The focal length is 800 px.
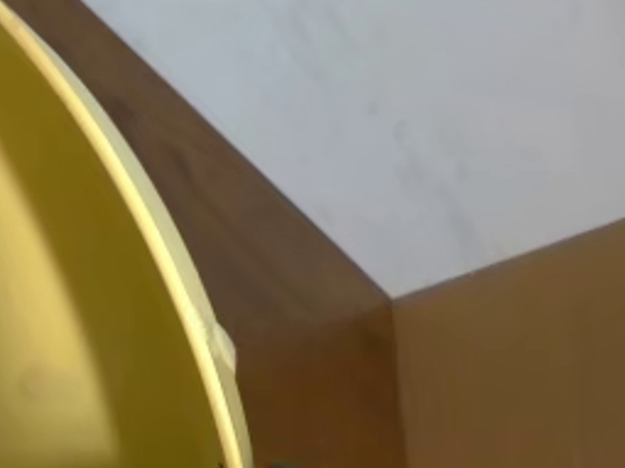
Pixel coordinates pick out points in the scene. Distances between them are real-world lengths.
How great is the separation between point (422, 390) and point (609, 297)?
0.209 meters

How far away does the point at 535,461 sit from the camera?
76.5cm

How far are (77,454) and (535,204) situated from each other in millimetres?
760

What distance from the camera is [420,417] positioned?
33.50 inches

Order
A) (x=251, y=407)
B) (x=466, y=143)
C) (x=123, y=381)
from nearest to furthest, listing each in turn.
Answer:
(x=123, y=381), (x=251, y=407), (x=466, y=143)

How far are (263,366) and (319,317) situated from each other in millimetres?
133

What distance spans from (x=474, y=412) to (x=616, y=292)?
0.181 meters

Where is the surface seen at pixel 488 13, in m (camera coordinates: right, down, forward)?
(0.138, -0.175, 0.649)

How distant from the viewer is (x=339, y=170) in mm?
781

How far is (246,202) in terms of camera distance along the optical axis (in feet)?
2.414

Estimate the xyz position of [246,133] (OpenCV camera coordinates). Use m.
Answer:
(-0.063, -0.093, 0.737)

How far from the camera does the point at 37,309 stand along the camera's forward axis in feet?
0.361

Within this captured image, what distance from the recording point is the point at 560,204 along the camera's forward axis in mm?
828

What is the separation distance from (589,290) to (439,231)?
15.6cm

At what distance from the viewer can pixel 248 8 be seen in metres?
0.631

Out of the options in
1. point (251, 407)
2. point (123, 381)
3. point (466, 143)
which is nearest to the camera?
point (123, 381)

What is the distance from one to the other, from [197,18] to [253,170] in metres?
0.177

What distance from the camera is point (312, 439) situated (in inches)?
26.94

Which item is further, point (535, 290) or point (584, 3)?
point (535, 290)

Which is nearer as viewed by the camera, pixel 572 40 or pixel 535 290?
pixel 572 40

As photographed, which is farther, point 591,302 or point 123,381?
point 591,302

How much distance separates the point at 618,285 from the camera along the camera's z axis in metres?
0.807

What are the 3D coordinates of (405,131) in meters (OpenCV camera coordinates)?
(0.083, -0.094, 0.743)
